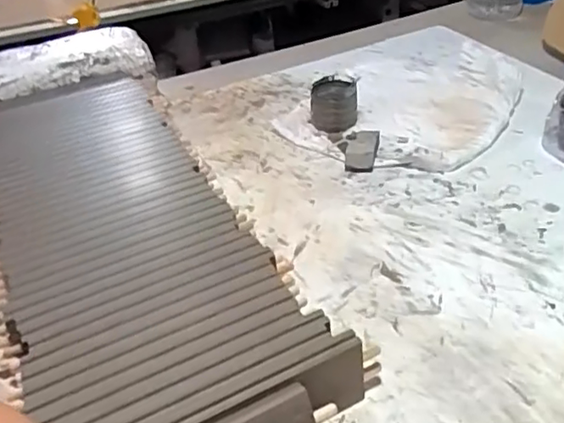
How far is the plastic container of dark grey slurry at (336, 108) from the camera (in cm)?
83.9
